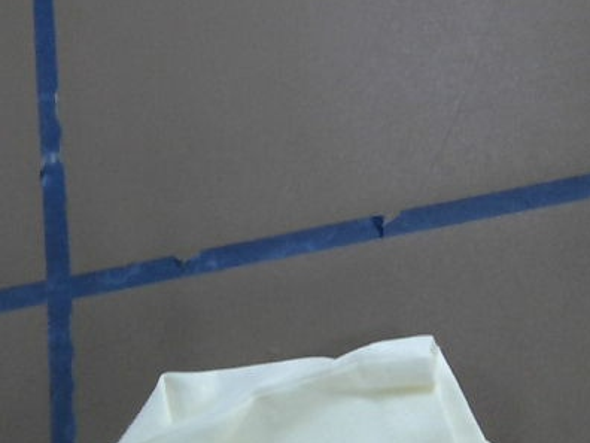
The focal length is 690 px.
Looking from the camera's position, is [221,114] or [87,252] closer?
[87,252]

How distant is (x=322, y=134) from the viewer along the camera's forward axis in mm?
286

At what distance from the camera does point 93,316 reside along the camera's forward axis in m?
0.262

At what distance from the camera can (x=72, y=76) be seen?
1.025ft

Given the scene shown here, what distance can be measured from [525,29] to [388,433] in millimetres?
181

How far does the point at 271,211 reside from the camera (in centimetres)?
27.3

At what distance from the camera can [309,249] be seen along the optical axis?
0.866ft

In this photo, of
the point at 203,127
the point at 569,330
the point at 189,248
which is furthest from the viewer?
the point at 203,127

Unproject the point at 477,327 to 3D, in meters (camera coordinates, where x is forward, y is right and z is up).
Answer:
(0.245, 0.065, -0.038)

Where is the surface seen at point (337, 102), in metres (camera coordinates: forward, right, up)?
(0.292, 0.018, 0.050)

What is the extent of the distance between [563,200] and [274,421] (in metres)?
0.137

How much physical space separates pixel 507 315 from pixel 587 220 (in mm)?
49

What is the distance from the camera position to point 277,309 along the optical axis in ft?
0.835

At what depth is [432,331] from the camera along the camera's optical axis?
245 mm

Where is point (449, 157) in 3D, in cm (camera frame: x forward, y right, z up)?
(27.5, 6.1, 2.5)

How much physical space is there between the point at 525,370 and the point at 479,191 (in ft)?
0.231

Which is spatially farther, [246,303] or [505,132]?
[505,132]

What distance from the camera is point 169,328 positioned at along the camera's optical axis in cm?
25.6

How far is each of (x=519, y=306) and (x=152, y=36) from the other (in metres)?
0.198

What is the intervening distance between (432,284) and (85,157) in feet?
0.504

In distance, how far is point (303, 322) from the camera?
25.1cm

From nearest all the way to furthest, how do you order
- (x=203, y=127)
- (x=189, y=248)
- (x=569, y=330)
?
(x=569, y=330), (x=189, y=248), (x=203, y=127)

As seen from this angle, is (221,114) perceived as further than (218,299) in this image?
Yes
